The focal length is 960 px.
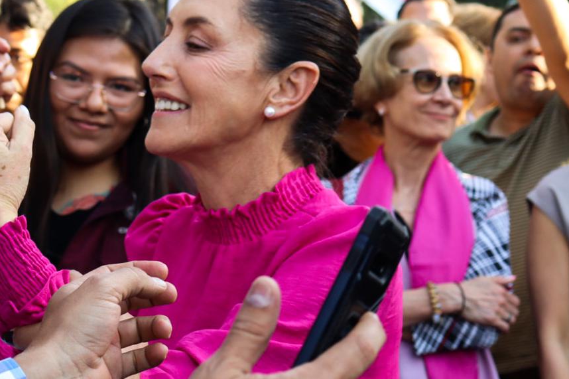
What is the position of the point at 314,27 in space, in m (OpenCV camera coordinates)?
(0.07, -0.39, 2.30)

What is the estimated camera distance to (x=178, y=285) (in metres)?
2.26

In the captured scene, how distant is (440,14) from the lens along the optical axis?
19.2ft

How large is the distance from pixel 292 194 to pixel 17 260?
26.0 inches

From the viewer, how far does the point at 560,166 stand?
3.83m

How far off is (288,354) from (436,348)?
165cm

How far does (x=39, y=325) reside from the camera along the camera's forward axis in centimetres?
180

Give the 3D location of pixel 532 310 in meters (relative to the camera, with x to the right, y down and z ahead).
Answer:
(0.92, 0.45, 3.59)

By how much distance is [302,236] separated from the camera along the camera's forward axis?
6.81 feet

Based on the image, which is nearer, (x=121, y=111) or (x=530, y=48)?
(x=121, y=111)

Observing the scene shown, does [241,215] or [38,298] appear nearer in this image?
[38,298]

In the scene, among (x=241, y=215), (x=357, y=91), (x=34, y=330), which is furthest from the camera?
(x=357, y=91)

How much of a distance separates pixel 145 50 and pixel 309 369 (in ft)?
7.45

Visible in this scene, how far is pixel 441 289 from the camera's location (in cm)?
339

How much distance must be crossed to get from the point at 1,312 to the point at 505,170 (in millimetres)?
2583

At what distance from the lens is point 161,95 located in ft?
7.48

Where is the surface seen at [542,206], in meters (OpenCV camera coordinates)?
(0.94, 0.06, 3.51)

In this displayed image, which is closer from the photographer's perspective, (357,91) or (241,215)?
(241,215)

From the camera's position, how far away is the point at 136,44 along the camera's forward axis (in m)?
3.39

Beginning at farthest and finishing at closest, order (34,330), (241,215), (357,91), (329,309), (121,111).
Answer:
(357,91), (121,111), (241,215), (34,330), (329,309)

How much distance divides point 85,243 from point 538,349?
164cm

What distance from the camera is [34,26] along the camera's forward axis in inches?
183

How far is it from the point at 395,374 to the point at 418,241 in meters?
1.42
